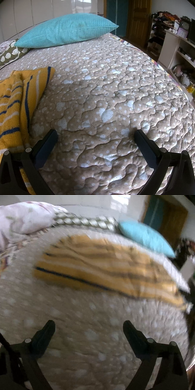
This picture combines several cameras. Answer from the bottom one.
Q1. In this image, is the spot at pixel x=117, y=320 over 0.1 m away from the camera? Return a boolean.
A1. True

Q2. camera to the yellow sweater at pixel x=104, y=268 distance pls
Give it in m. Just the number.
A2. 0.178

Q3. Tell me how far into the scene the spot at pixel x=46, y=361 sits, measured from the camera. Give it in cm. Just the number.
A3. 7.9

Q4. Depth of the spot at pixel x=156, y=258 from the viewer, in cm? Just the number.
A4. 39.5

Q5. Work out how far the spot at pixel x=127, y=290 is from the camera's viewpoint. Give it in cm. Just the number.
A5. 17.0

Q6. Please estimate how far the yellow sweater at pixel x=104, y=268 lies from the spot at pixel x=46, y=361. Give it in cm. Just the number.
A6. 18.4

